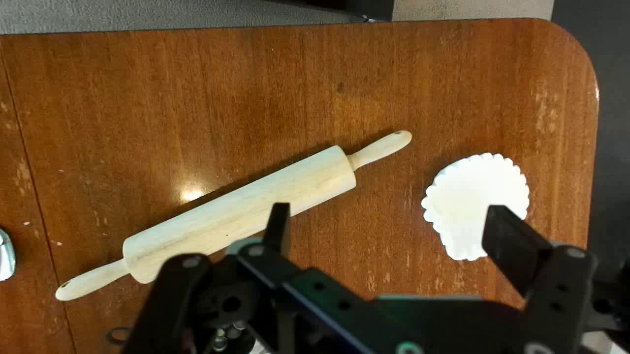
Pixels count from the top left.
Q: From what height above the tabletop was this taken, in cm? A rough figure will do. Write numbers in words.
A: Forty-five centimetres.
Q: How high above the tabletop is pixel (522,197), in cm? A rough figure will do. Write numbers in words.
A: Five centimetres.
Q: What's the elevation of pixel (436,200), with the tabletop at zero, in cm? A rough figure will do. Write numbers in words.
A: Four centimetres.
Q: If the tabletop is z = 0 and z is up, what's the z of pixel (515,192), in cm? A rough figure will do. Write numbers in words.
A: Five centimetres.
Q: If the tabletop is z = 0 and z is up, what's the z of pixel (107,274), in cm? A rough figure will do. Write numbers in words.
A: Four centimetres.
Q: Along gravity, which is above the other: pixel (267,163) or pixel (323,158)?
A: Pixel (323,158).
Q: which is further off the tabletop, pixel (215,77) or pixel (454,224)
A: Pixel (454,224).
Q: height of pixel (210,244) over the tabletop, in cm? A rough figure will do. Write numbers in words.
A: Five centimetres.
